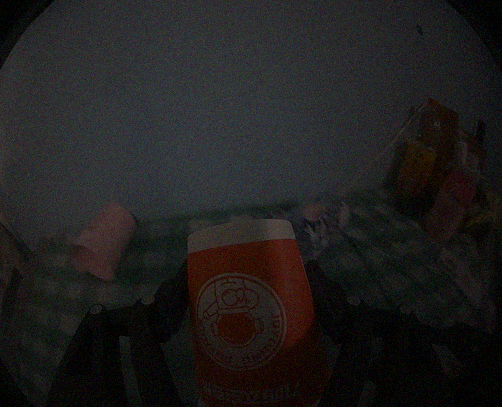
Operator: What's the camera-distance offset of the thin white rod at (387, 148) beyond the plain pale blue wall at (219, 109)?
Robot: Approx. 10.9 cm.
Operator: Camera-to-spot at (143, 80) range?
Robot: Approx. 18.1 cm.
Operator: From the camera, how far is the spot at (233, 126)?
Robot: Approx. 25.9 cm.
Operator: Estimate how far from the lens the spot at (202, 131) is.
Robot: Approx. 25.2 cm.
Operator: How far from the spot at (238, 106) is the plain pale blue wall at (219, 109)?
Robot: Approx. 2.8 cm.
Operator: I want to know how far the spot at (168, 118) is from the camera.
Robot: Approx. 22.7 cm.
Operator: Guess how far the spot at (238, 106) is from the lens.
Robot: Approx. 24.3 cm.
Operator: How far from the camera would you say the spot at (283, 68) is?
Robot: Approx. 21.7 cm.
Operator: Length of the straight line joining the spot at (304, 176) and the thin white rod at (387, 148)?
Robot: Approx. 23.4 cm.
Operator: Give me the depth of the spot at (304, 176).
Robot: Approx. 34.4 cm.
